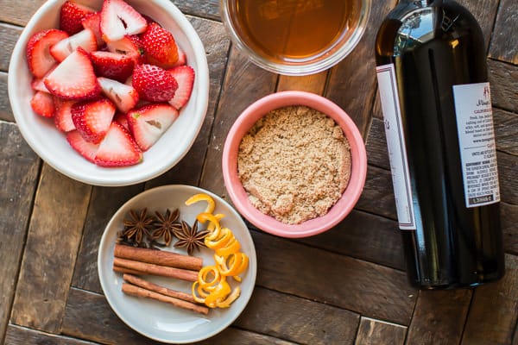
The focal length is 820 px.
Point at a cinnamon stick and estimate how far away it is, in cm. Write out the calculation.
Pixel: (158, 257)
Opposite edges: (114, 250), (202, 264)
Apparent size = sqrt((202 - 114)^2 + (264 - 250)^2) = 89 px
Actual size: about 6.9 cm
Depth = focal length * actual size / apparent size = 820 * 6.9 / 89 = 63.6 cm
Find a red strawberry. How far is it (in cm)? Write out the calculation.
Pixel: (73, 78)
Opposite edges: (47, 88), (92, 71)
Apparent size = sqrt((92 - 47)^2 + (88 - 71)^2) = 48 px
Actual size: about 3.4 cm
Depth = focal length * actual size / apparent size = 820 * 3.4 / 48 = 58.1 cm
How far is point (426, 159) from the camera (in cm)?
57.2
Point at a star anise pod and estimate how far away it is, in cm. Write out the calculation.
Pixel: (166, 225)
Opposite edges: (160, 238), (176, 209)
Apparent size = sqrt((176 - 160)^2 + (238 - 209)^2) = 33 px
Actual size: about 2.6 cm
Depth = focal length * actual size / apparent size = 820 * 2.6 / 33 = 64.6 cm
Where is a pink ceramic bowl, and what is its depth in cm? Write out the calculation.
Pixel: (241, 191)
Opposite edges: (255, 102), (332, 226)
Apparent size = sqrt((332 - 255)^2 + (226 - 102)^2) = 146 px
Actual size: about 10.7 cm
Depth = focal length * actual size / apparent size = 820 * 10.7 / 146 = 60.1 cm
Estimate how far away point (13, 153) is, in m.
0.646
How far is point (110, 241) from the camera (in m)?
0.637
